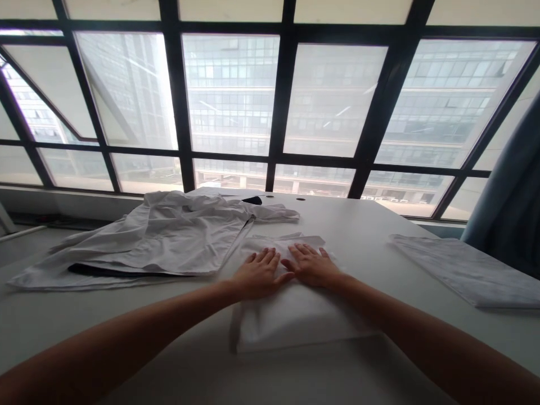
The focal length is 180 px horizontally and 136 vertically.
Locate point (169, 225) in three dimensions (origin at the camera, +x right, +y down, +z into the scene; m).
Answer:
(-0.344, 0.106, 0.615)

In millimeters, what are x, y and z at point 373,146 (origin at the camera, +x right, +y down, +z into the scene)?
(886, -637, 1552)

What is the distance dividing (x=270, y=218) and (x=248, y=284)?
0.45 metres

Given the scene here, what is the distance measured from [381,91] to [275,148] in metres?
0.96

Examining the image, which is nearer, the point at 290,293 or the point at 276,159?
the point at 290,293

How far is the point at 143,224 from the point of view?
0.57 meters

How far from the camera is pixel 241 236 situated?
58.5 cm

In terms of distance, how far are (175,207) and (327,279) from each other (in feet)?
2.15

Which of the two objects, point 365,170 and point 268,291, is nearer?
point 268,291

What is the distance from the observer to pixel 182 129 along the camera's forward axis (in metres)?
1.55

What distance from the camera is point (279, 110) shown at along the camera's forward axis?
1.43m

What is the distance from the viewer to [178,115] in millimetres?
1494

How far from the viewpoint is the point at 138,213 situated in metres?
0.61

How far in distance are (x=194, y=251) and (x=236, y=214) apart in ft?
0.86

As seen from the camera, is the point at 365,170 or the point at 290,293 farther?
the point at 365,170

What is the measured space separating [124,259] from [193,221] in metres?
0.25

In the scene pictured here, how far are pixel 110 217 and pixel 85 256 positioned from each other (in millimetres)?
2025

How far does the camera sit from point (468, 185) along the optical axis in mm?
3143

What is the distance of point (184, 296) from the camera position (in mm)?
251

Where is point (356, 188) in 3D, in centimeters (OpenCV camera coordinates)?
(83.4, -18.0, 175.1)

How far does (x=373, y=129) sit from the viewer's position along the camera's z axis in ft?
4.86
